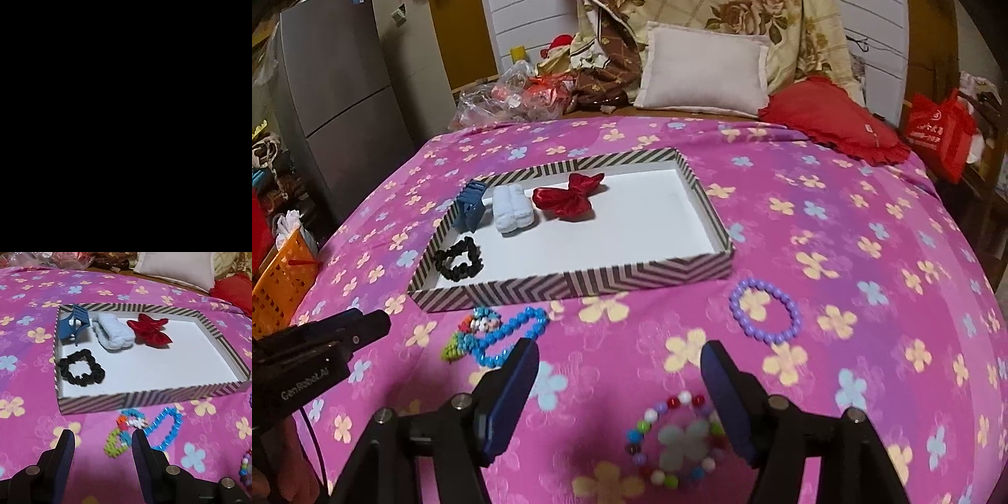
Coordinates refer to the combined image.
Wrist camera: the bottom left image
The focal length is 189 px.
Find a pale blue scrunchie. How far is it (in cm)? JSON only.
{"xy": [112, 333], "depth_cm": 28.4}
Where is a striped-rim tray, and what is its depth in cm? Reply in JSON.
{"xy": [152, 395], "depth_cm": 22.3}
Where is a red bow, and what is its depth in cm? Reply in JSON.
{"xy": [150, 331], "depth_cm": 31.8}
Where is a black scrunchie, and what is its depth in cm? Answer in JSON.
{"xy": [80, 371], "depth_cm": 27.6}
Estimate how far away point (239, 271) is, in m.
0.686
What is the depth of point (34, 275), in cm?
58.4
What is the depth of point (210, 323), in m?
0.359
